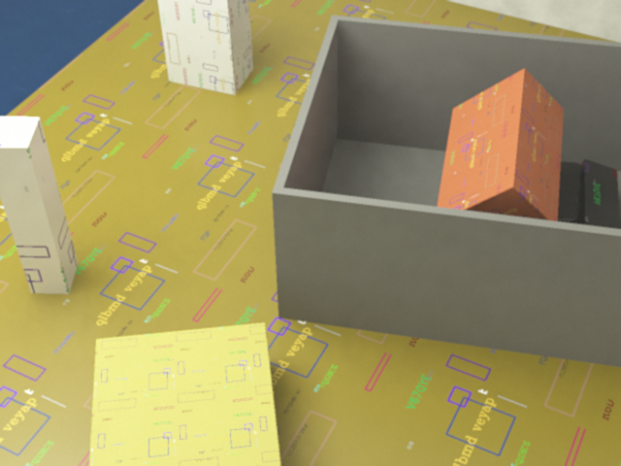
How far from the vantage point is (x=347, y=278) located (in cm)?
89.7

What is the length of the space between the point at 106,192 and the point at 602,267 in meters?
0.57

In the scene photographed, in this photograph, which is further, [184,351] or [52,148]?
[52,148]

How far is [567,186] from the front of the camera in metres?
0.99

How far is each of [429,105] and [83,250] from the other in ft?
1.40

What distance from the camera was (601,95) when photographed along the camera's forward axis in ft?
3.43

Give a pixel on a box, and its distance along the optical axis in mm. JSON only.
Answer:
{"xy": [35, 207], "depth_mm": 898}

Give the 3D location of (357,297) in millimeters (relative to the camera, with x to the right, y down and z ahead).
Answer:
(45, 62, 914)

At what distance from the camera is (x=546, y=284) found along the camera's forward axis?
0.85 m

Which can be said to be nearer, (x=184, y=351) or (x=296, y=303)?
(x=184, y=351)

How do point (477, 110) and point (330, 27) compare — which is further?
point (330, 27)

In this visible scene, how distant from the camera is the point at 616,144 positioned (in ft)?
3.56

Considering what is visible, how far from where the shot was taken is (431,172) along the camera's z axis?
1112 millimetres

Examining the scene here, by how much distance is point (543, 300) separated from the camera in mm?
867

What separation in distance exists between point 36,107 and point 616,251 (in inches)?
29.88

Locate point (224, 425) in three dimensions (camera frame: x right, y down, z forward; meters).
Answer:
(-0.072, 0.162, 0.797)

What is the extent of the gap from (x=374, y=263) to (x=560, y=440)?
0.23m

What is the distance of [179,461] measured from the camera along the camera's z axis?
0.77 meters
